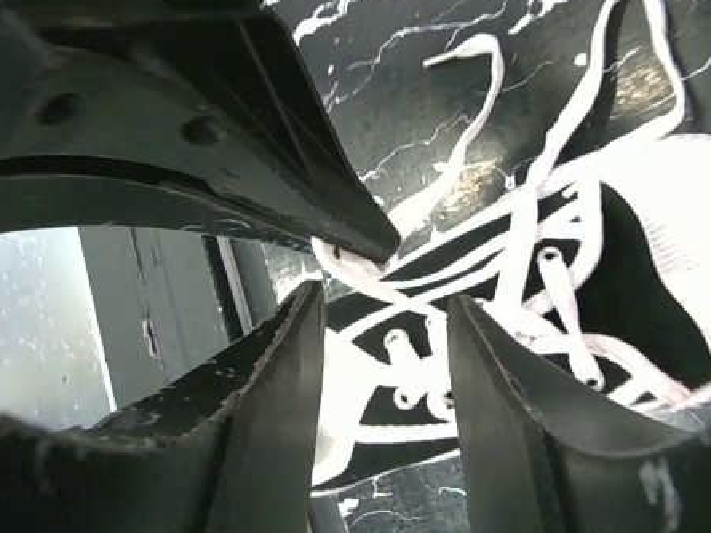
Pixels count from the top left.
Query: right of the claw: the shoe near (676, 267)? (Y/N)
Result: Y
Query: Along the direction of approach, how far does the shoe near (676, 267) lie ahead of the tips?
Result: About 0.033 metres along the axis.
